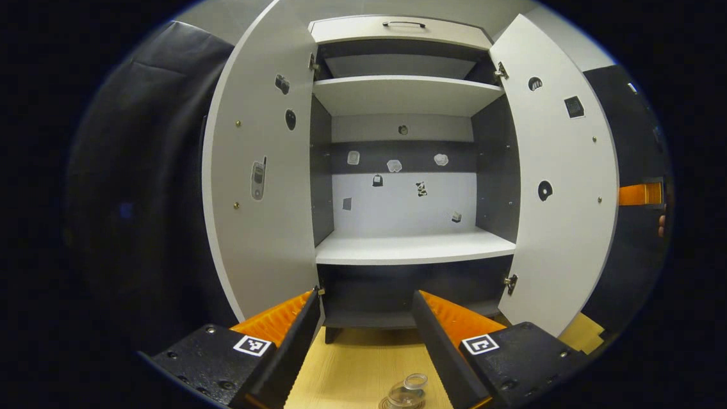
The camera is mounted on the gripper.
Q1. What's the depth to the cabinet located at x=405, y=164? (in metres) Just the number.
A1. 0.634

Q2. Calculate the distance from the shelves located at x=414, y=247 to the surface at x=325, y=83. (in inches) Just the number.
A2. 19.2

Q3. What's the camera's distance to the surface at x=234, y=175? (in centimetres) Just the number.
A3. 17.6

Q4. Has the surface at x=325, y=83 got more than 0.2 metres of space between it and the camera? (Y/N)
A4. Y

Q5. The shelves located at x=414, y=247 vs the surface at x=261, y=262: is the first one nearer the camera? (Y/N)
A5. N

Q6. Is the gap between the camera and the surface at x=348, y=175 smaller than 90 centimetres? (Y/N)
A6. Y

